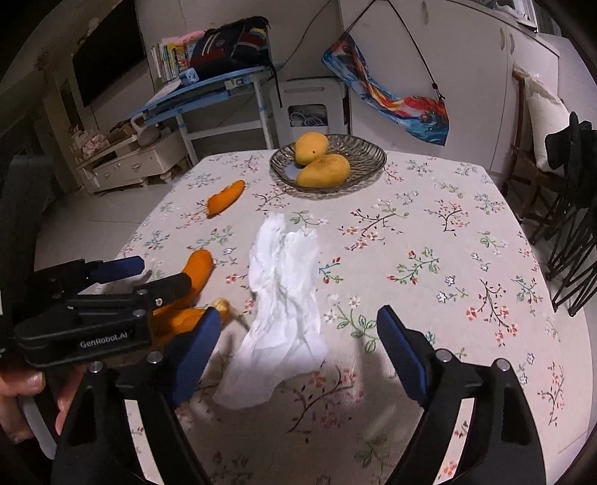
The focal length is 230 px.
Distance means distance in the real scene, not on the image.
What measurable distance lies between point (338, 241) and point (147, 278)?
0.196 m

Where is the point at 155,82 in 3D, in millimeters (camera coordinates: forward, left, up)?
(1107, 1066, 1249)

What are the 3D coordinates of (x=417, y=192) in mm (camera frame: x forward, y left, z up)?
(235, -138, 67)

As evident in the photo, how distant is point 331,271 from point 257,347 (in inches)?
3.23

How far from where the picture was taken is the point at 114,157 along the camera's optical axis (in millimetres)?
1323

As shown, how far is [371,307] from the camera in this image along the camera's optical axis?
154 mm

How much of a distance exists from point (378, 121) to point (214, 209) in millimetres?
971

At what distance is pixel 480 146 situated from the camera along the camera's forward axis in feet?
2.598

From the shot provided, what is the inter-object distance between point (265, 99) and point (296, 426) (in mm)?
1262

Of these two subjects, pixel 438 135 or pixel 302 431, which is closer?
pixel 302 431

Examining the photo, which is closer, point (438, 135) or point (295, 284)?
point (295, 284)

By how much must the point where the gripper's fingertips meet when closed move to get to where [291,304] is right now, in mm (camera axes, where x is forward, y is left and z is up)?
(14, 5, 2)

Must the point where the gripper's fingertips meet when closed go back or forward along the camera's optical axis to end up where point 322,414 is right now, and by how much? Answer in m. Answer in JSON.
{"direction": "back", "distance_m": 0.019}

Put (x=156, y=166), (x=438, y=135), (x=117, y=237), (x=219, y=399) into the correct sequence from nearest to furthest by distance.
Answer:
(x=219, y=399), (x=438, y=135), (x=117, y=237), (x=156, y=166)

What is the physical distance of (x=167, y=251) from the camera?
0.738 feet

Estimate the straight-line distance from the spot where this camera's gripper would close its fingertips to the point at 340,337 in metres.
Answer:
0.037

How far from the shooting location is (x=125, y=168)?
4.287 feet

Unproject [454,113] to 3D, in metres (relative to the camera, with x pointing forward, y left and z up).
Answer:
(0.733, -0.721, 0.629)

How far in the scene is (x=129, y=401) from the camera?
0.114 metres

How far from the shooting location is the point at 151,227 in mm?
258

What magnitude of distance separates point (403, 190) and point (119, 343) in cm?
28.6

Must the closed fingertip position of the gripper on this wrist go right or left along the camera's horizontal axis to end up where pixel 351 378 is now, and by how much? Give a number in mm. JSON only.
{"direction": "right", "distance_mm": 32}

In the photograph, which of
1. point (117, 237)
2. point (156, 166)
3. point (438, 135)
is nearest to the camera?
point (438, 135)

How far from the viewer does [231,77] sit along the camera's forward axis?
2.253 ft

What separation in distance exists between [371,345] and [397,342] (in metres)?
0.055

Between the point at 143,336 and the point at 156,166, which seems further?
the point at 156,166

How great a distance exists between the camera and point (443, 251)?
0.175m
